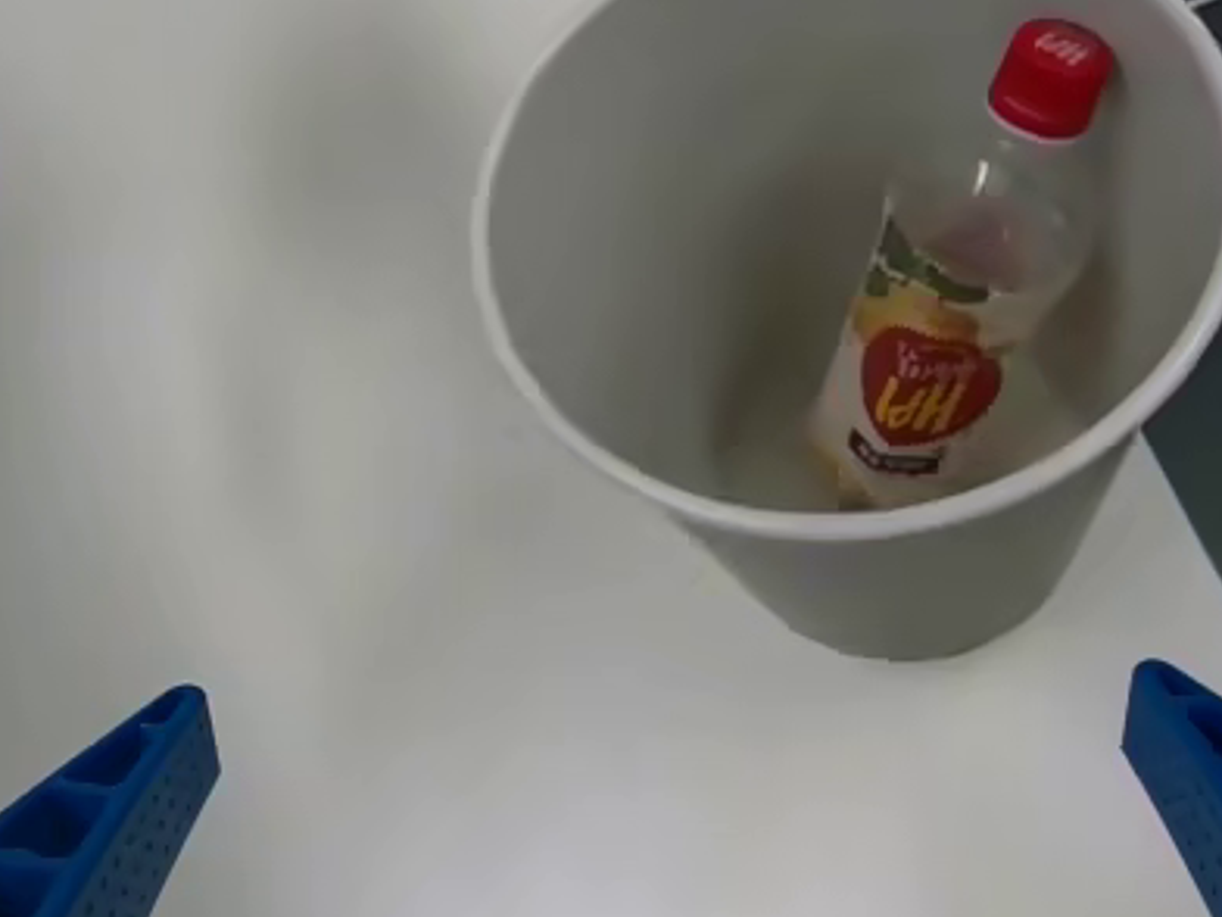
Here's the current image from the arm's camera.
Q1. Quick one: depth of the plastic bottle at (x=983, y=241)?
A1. 383 millimetres.

